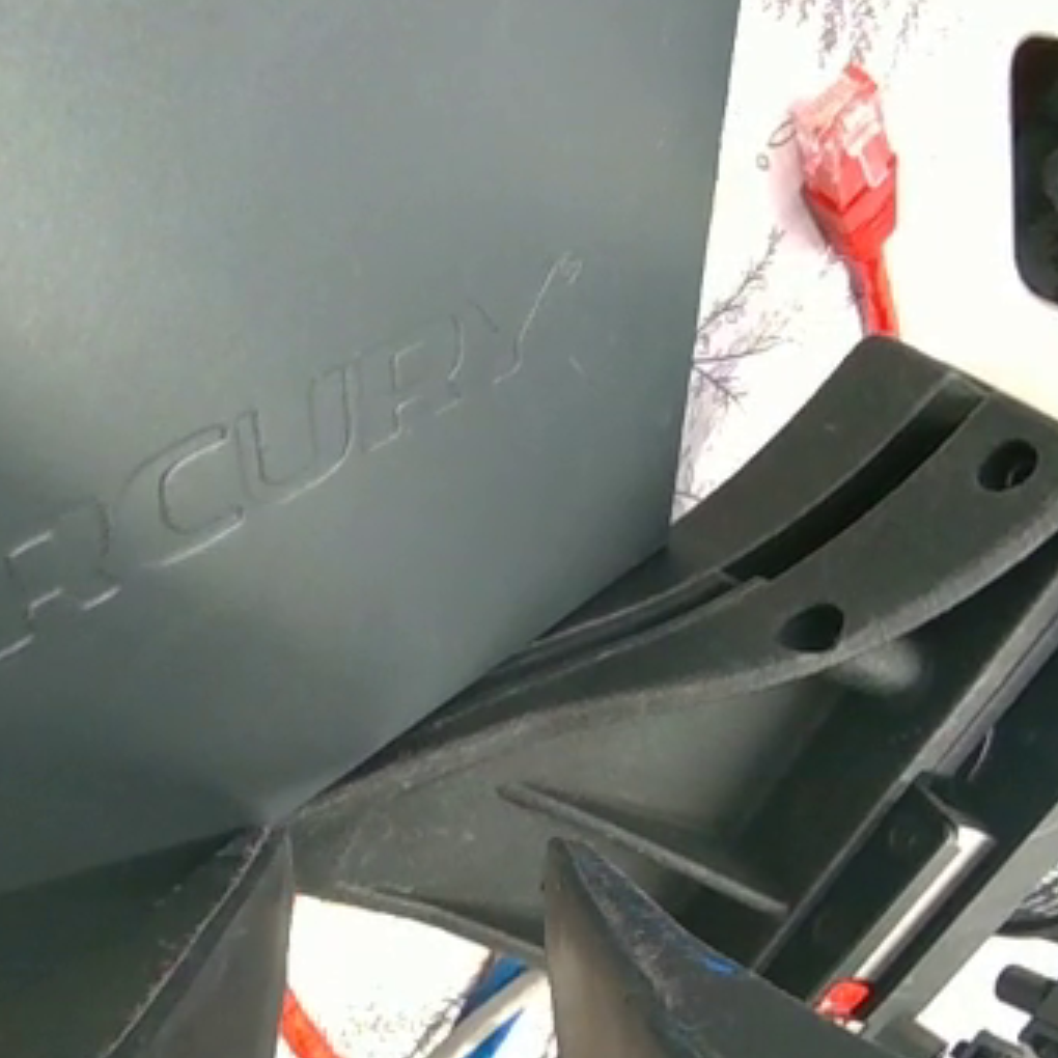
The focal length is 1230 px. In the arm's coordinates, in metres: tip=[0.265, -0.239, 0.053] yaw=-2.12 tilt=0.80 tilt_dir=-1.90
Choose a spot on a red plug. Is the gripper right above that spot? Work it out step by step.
Red plug: pixel (841, 135)
Spot straight below the gripper: (321, 796)
Error right in the image ~ 0.129 m
Error up in the image ~ 0.052 m
Image right, in the arm's axes = (cos(yaw), sin(yaw)) = (cos(-2.12), sin(-2.12)) = (-0.522, -0.853)
Image up, in the arm's axes = (-sin(yaw), cos(yaw)) = (0.853, -0.522)
Move = error right * image right + error up * image up = 0.129 * (-0.522, -0.853) + 0.052 * (0.853, -0.522) = (-0.023, -0.137) m
Target = tip + move = (0.265, -0.239) + (-0.023, -0.137) = (0.242, -0.376) m
Length of the move = sqrt((-0.023)**2 + (-0.137)**2) = 0.139 m
Lined up (within 0.02 m)? 0.139 >= 0.02, so no
